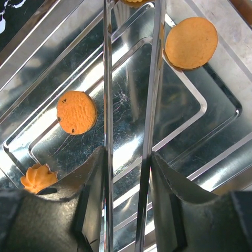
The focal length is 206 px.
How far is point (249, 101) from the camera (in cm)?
18.2
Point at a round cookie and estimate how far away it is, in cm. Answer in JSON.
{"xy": [76, 112], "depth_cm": 20.2}
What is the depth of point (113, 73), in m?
0.199
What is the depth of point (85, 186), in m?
0.081
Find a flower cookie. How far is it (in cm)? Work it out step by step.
Pixel: (38, 177)
Opposite edges: (23, 185), (50, 170)
Size in the image = sqrt((50 - 23)**2 + (185 - 170)**2) = 31 px
Actual size ~ 3.1 cm
Distance from the camera = focal length * actual size / size in the image = 206 * 3.1 / 31 = 20.6 cm
